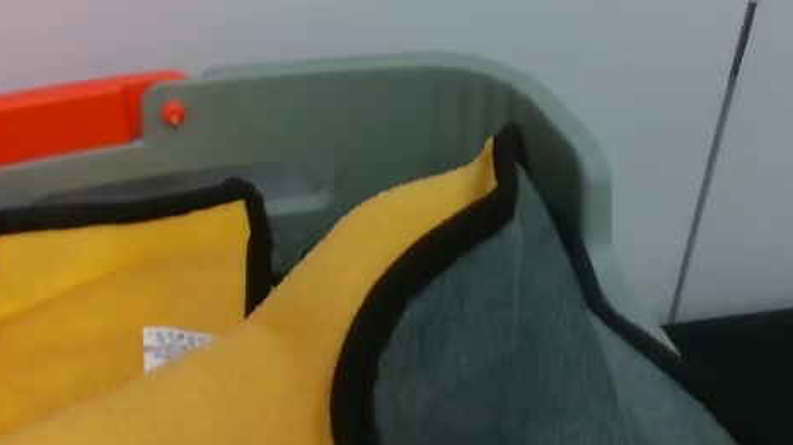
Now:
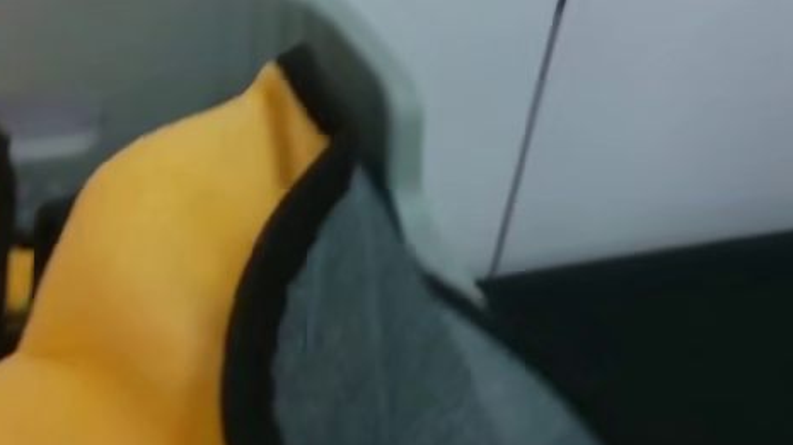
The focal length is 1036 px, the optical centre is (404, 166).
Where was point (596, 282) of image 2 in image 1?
[772, 335]
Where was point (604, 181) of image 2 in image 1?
[779, 239]
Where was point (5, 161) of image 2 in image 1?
[263, 216]
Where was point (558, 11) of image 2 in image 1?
[731, 81]
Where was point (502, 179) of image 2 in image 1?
[678, 236]
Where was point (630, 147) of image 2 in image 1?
out of view
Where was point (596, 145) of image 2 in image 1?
[770, 205]
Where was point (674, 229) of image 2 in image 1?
out of view
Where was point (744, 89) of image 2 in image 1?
out of view
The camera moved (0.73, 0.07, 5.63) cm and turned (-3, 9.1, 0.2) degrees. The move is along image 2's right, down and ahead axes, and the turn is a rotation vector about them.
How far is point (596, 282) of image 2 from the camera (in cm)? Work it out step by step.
Match in image 1: (772, 335)
Lens distortion: small
Without the rotation = (772, 335) rotated by (3, -9.1, -0.2) degrees = (594, 273)
Disparity in y = 273 - 282 = -9 px, too small to triangulate
Depth: about 52.8 cm
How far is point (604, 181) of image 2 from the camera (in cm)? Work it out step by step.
Match in image 1: (779, 239)
Lens distortion: small
Without the rotation = (779, 239) rotated by (3, -9.1, -0.2) degrees = (601, 182)
Disparity in x = 601 - 604 = -3 px, too small to triangulate
Depth: about 52.2 cm
